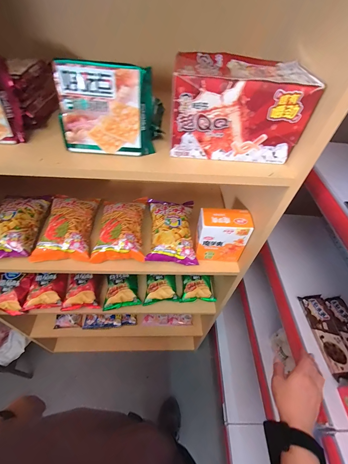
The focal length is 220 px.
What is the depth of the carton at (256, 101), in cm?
37.0
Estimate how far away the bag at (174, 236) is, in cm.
63.6
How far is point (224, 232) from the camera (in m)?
0.550
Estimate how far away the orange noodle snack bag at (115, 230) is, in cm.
63.3
